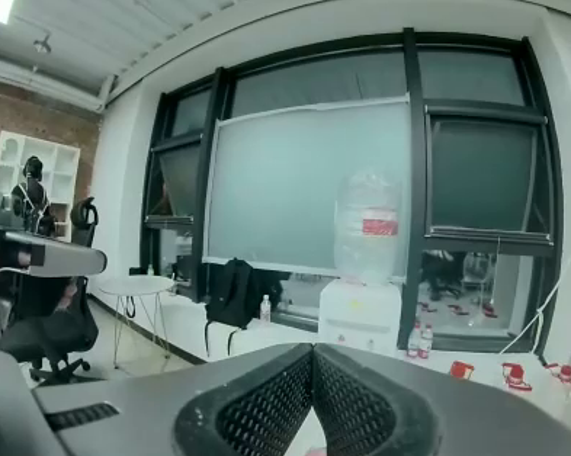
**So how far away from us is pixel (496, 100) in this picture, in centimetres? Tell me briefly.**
The range from the camera to pixel (496, 100) is 97.9 cm.

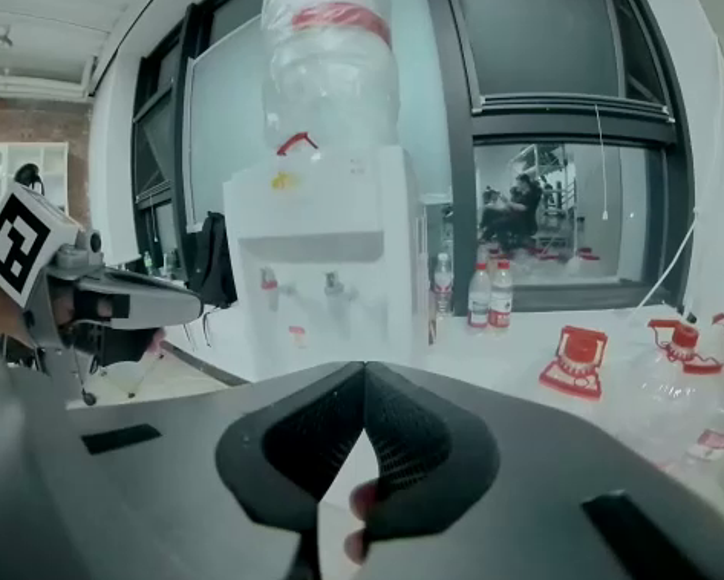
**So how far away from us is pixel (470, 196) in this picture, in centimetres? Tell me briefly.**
The range from the camera to pixel (470, 196) is 67.4 cm.

